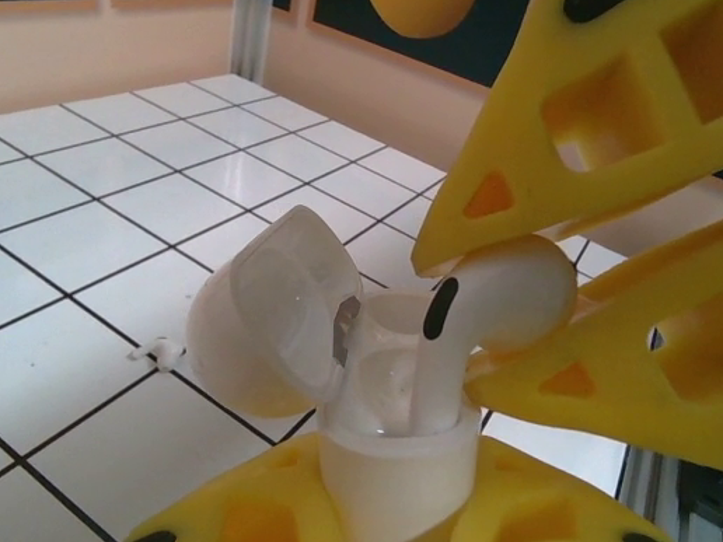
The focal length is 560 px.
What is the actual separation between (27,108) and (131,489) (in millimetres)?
531

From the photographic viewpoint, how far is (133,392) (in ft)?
1.171

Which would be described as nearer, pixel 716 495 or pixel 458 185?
pixel 458 185

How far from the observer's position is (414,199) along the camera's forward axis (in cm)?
66.7

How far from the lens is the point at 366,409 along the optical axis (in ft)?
0.238

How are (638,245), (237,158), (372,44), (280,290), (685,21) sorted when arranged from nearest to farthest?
(685,21), (280,290), (237,158), (638,245), (372,44)

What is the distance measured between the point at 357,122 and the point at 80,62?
1.266 feet

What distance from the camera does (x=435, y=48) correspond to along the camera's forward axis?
760mm

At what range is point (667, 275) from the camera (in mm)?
58

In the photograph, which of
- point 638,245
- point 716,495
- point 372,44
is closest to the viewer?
point 716,495

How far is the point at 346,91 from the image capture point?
85.4 centimetres

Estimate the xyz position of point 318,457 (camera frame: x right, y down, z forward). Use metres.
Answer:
(-0.006, 0.026, 0.079)

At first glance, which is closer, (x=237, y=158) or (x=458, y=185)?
(x=458, y=185)

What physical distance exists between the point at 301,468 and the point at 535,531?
1.23 inches

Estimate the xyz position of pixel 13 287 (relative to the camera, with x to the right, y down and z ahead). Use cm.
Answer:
(-25.5, 1.2, 40.7)

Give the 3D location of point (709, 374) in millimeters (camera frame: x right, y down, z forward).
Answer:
(42, 12, 65)

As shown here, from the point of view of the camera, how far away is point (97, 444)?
323 millimetres

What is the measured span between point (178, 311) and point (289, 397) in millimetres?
383

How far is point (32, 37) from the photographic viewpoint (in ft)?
2.017

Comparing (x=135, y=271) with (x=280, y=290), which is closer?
(x=280, y=290)

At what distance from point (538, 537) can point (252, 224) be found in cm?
50.0

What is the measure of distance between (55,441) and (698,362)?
34.2cm

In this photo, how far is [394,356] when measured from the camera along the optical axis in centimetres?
8.2
